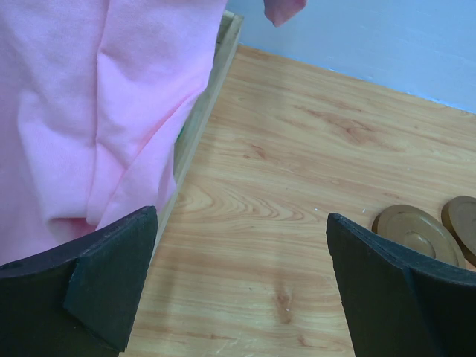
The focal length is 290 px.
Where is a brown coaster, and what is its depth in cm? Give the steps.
Location: (407, 226)
Opposite edges: (380, 214), (459, 247)
Apparent span = sqrt((459 - 380)**2 + (247 - 214)**2) = 86 px
Actual span ~ 10.1 cm
Depth = focal length * actual span / apparent span = 290 * 10.1 / 86 = 34.1 cm
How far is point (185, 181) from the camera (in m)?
0.31
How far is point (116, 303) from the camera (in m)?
0.10
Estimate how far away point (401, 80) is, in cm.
52.8
